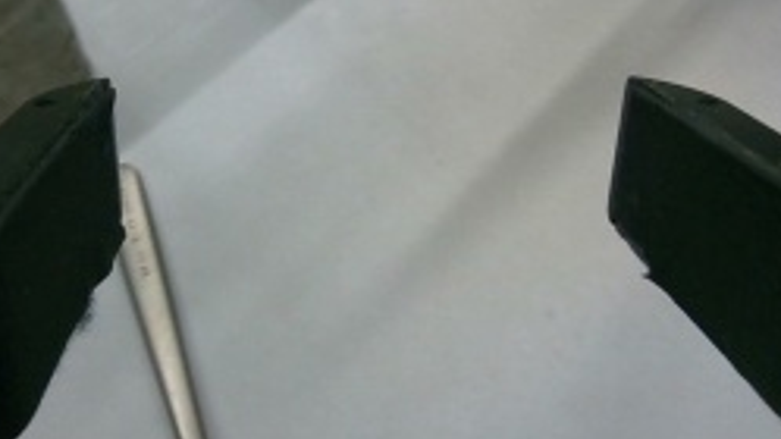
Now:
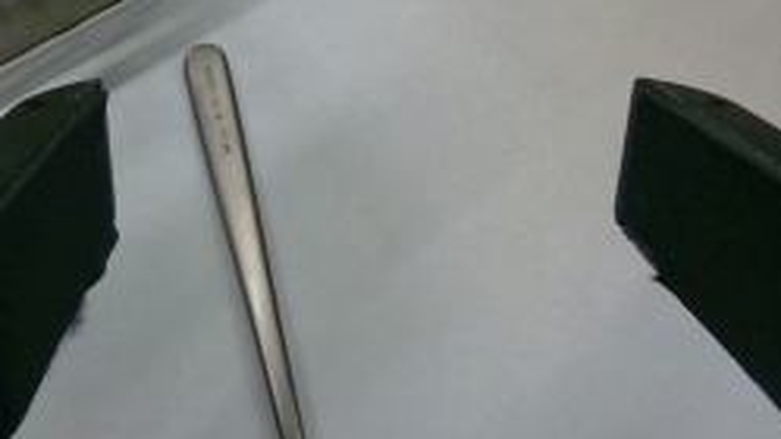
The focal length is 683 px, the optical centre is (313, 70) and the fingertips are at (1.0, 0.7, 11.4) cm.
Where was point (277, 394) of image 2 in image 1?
out of view
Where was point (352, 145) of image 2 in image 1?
[266, 247]
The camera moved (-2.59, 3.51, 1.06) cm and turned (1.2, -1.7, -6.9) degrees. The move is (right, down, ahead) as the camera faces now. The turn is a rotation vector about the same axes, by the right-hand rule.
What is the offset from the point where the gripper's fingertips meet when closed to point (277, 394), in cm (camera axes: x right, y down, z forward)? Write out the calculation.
Same point in image 1: out of view, so can't triangulate
Estimated depth ≈ 16.1 cm
Right of the camera = (x - centre x) * depth / focal length = (277 - 313) * 16.1 / 683 = -0.8 cm
Down from the camera = (y - centre y) * depth / focal length = (394 - 70) * 16.1 / 683 = 7.6 cm
Offset = (right, down, depth) - fingertips = (-0.8, 7.6, 16.1) - (1.0, 0.7, 11.4) = (-1.8, 6.9, 4.7) cm
Between the fingers? no
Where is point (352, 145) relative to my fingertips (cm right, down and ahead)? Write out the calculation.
Same point in image 1: (266, 247)
Lens distortion: small
Corrected for the turn = (266, 247) rotated by (-1.2, 1.7, 6.9) degrees = (264, 256)
Parallax in y = 256 - 145 = 111 px
Pixels from centre = 256 - 70 = 186 px
Depth = (focal length * move down - pixels from centre * move ahead) / parallax = (683 * 3.51 - 186 * 1.06) / 111 = (2397.33 - 197.16) / 111 = 2200.17 / 111 = 19.8 cm
Right of the camera = (x - centre x) * depth / focal length = (352 - 313) * 19.8 / 683 = 1.1 cm
Down from the camera = (y - centre y) * depth / focal length = (145 - 70) * 19.8 / 683 = 2.2 cm
Offset = (right, down, depth) - fingertips = (1.1, 2.2, 19.8) - (1.0, 0.7, 11.4) = (0.1, 1.5, 8.4) cm
Between the fingers? no
